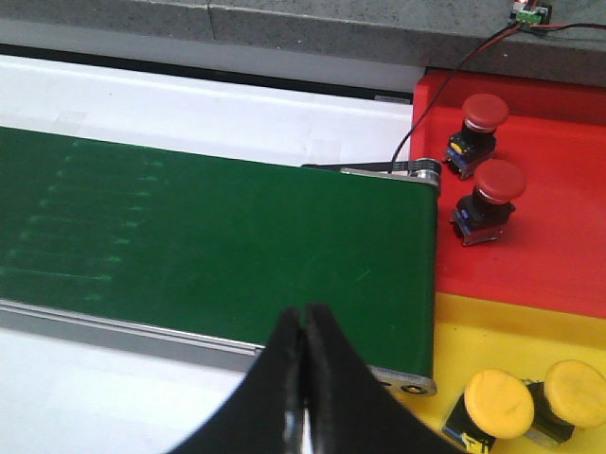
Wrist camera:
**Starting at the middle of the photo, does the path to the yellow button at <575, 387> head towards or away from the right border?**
towards

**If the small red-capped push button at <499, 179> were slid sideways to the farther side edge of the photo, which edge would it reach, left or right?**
left

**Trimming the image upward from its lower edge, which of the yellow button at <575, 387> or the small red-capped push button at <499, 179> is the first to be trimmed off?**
the yellow button

